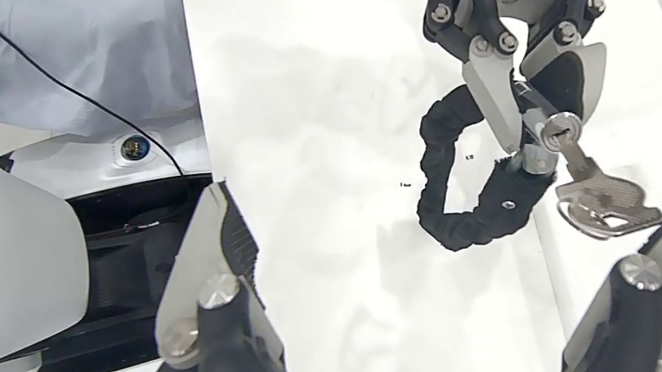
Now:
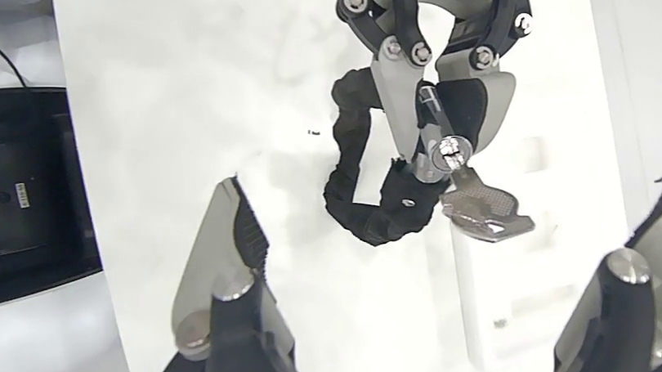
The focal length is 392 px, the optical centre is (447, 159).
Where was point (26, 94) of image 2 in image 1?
[183, 181]
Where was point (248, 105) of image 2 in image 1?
[350, 164]
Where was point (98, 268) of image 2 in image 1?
hidden
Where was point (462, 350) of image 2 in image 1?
out of view
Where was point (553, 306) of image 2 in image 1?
out of view
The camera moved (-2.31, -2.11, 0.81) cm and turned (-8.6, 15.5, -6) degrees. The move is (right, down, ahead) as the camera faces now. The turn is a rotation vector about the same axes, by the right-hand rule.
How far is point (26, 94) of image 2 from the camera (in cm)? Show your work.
Match in image 1: (183, 181)
Lens distortion: too large to triangulate
Estimated depth ≈ 52.8 cm
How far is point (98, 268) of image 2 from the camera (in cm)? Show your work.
Match in image 1: hidden, so can't triangulate
Estimated depth ≈ 57.6 cm
